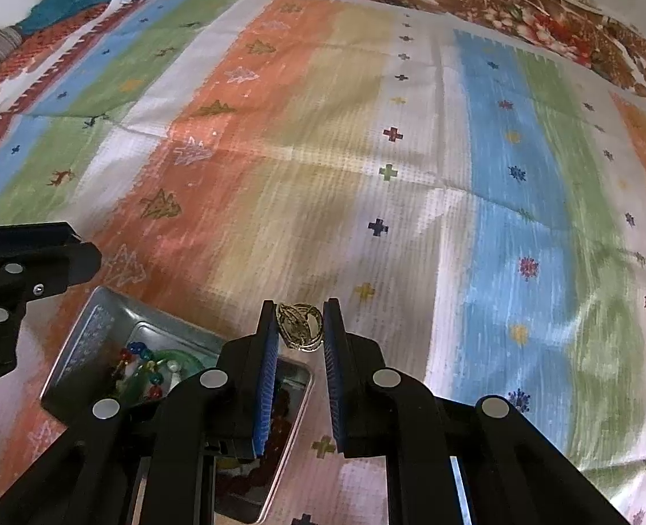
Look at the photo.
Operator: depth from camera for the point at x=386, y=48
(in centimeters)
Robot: about 41.4 centimetres
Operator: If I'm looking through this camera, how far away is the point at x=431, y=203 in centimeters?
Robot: about 29.2 centimetres
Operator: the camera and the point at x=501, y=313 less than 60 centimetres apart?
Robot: yes
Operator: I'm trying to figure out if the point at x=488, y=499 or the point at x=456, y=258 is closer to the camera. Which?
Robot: the point at x=488, y=499
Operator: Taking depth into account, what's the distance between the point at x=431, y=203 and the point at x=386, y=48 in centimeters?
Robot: about 27.0 centimetres
